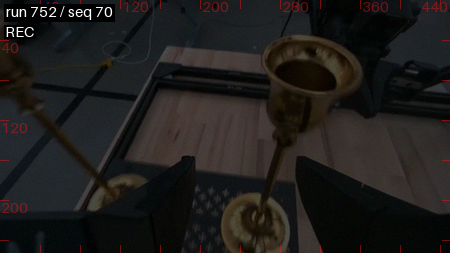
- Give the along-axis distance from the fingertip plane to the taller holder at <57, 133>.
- 3.0 cm
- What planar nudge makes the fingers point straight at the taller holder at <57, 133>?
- Left 11.2 cm, up 0.6 cm
